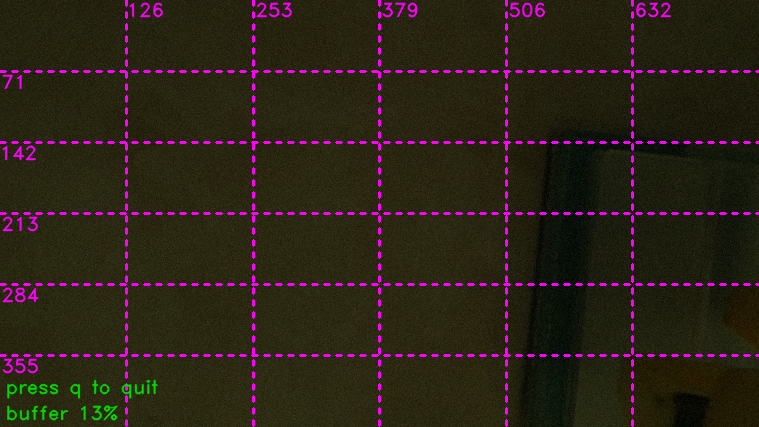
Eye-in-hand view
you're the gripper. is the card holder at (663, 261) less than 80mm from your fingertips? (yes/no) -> no
